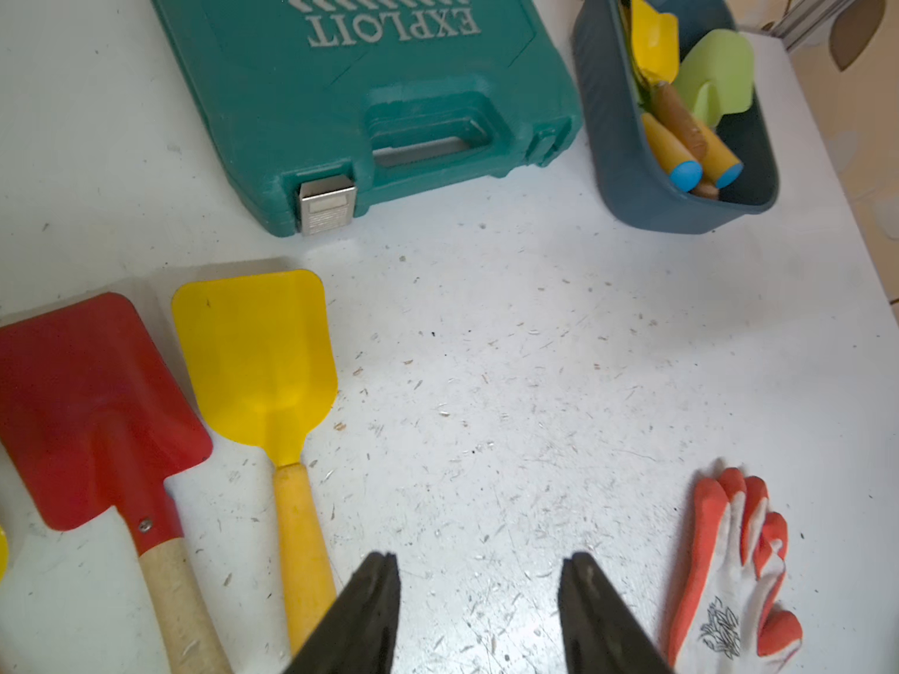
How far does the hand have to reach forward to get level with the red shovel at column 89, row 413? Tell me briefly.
About 9.4 centimeters along the axis.
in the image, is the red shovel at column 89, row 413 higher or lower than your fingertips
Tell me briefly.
In the image, the red shovel at column 89, row 413 appears higher than the fingertips.
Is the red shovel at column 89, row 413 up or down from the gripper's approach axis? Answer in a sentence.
Go down.
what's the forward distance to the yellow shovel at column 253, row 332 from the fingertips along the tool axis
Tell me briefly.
13.6 centimeters.
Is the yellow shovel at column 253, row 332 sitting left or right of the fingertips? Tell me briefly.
Easy: left.
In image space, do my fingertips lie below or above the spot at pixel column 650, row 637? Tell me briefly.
In the image, the fingertips are above the spot at pixel column 650, row 637.
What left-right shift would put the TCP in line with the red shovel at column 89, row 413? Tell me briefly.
18.9 centimeters to the left, roughly.
